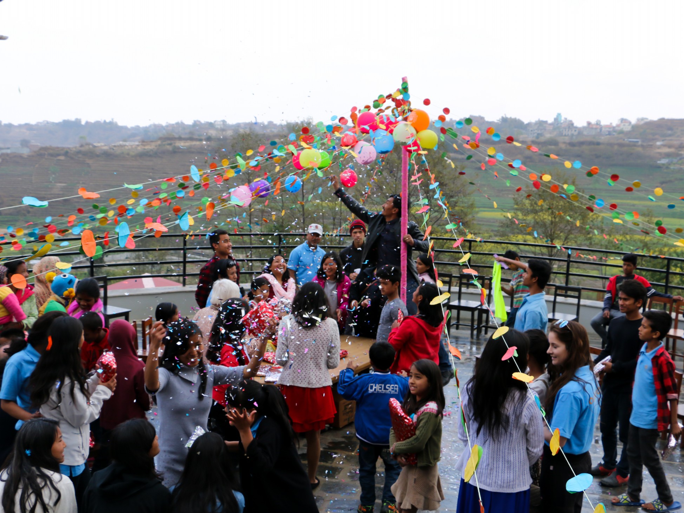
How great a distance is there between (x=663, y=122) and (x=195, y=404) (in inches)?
851

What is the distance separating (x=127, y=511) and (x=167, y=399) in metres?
0.75

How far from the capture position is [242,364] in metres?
3.64

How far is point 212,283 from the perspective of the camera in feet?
16.4

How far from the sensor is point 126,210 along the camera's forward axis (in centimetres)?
307

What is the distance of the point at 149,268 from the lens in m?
12.7

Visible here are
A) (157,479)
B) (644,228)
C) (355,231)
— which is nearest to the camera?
(157,479)

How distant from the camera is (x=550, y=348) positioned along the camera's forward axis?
285 centimetres

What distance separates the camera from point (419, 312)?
3946 millimetres

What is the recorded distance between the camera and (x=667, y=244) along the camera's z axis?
45.6 ft

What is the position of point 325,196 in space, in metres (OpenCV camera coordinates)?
(-0.38, -1.38, 12.53)

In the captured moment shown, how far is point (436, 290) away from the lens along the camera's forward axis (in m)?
3.77

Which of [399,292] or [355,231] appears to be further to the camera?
[355,231]

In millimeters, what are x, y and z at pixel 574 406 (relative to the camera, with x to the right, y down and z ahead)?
(1137, 734, 2672)

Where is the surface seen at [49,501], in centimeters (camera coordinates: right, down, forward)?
(-110, 92, 206)

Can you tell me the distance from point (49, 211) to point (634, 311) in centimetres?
1226

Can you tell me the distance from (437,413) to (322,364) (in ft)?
3.15

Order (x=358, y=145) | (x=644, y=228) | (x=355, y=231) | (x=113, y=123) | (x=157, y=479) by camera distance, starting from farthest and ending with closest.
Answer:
(x=113, y=123)
(x=355, y=231)
(x=358, y=145)
(x=644, y=228)
(x=157, y=479)

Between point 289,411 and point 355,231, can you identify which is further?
point 355,231

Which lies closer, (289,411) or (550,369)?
(550,369)

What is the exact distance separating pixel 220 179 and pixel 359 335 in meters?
2.25

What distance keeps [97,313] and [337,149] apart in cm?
222

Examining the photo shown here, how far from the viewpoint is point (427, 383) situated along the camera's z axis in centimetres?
291
